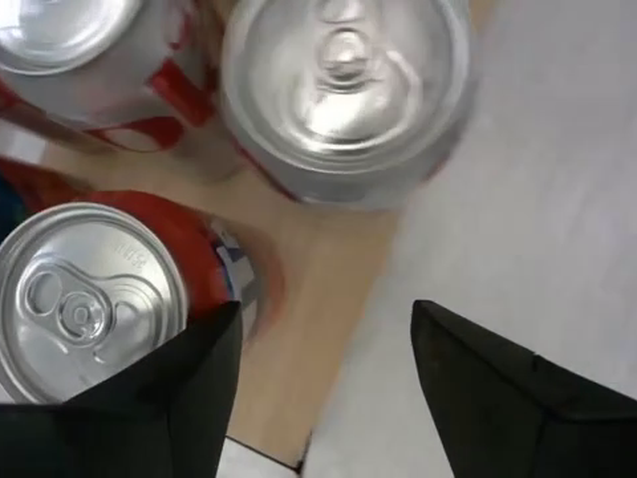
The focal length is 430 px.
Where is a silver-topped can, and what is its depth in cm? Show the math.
Location: (344, 92)
Endpoints: (222, 104), (470, 104)
Apparent size = 470 − 222 = 248 px
True size ≈ 5.6 cm
Depth = focal length × true size ÷ apparent size = 430 × 5.6 ÷ 248 = 9.7 cm
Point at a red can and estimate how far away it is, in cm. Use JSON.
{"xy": [88, 299], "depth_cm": 10.2}
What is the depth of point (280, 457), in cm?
21.5
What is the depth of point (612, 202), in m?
0.240
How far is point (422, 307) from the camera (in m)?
0.100
